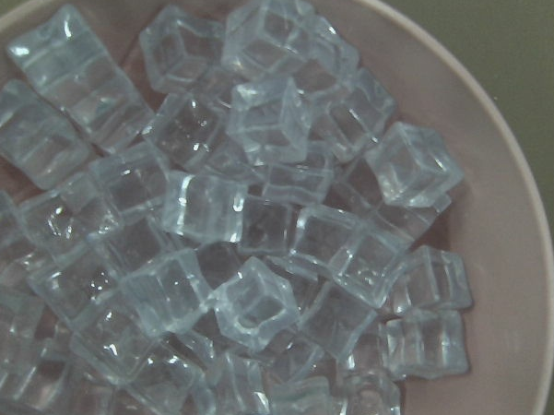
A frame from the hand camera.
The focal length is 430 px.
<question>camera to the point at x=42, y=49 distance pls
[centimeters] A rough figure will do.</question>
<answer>about 13 centimeters</answer>
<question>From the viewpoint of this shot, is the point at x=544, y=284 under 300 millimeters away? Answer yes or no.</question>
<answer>yes</answer>
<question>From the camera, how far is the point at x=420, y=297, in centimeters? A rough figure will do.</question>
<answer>about 17 centimeters</answer>
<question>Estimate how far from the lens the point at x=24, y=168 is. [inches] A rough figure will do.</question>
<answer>about 5 inches</answer>
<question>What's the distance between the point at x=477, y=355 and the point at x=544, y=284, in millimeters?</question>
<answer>about 41 millimeters</answer>
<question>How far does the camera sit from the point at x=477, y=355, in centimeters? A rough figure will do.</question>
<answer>about 17 centimeters</answer>
